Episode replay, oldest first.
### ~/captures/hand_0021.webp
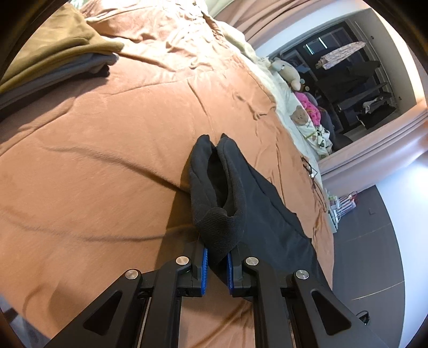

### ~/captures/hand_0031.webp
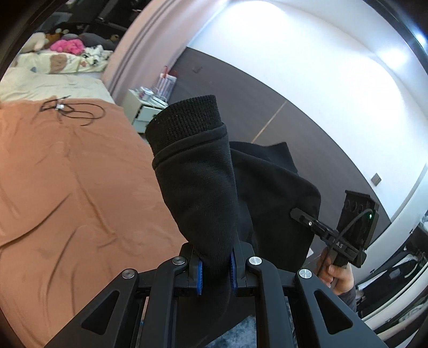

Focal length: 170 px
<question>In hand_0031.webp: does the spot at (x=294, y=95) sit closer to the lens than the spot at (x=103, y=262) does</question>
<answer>no</answer>
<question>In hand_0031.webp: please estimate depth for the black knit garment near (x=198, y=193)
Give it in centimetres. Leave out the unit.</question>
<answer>8.3</answer>
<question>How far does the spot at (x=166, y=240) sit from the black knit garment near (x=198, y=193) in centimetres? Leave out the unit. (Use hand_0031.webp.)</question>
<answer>40.7</answer>
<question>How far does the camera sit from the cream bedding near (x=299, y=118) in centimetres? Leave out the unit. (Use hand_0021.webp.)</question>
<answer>134.8</answer>
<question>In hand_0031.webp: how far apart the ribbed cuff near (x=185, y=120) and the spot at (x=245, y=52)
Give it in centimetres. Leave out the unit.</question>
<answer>161.8</answer>
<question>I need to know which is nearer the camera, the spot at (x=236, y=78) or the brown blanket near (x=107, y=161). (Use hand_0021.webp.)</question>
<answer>brown blanket near (x=107, y=161)</answer>
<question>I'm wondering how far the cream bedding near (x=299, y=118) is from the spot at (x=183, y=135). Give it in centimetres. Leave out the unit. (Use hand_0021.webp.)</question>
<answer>150.5</answer>
